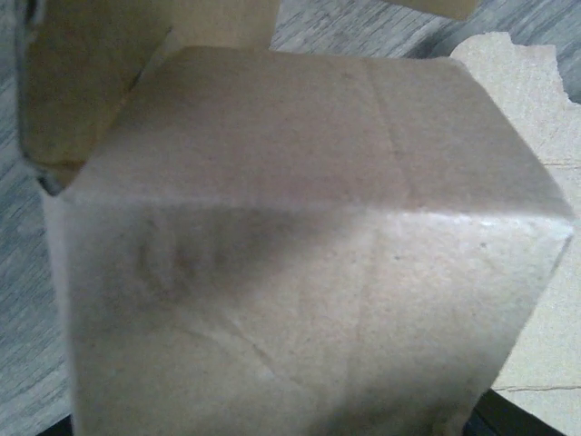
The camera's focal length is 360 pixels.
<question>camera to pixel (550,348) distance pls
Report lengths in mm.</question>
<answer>Looks like 170 millimetres.</answer>
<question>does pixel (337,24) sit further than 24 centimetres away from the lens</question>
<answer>no</answer>
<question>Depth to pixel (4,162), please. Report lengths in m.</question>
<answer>0.15 metres from the camera.</answer>
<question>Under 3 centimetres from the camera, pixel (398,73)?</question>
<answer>no</answer>
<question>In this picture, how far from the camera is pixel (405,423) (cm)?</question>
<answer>It's roughly 5 centimetres from the lens.</answer>
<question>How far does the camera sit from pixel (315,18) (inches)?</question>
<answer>6 inches or so.</answer>
